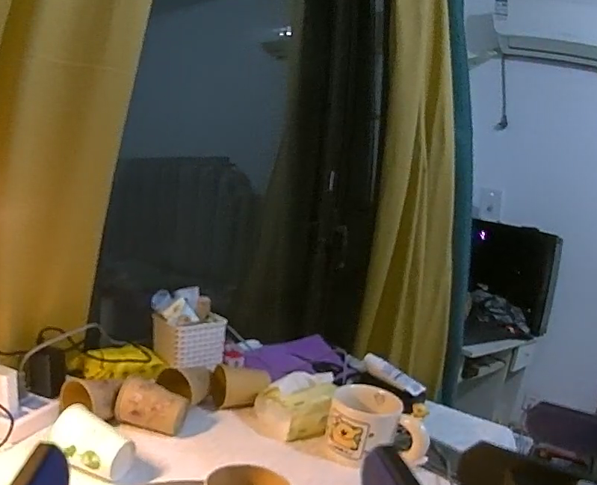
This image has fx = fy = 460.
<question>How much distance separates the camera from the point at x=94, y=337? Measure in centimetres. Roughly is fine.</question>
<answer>about 68 cm</answer>
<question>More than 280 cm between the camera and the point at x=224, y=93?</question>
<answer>no</answer>
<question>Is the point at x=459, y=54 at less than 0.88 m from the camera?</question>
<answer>no</answer>
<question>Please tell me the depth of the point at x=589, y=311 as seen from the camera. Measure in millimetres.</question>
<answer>about 1927 mm</answer>
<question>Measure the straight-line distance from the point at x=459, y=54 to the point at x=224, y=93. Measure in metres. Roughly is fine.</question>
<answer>about 0.84 m</answer>
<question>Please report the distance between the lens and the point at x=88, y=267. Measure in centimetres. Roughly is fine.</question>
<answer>about 61 cm</answer>
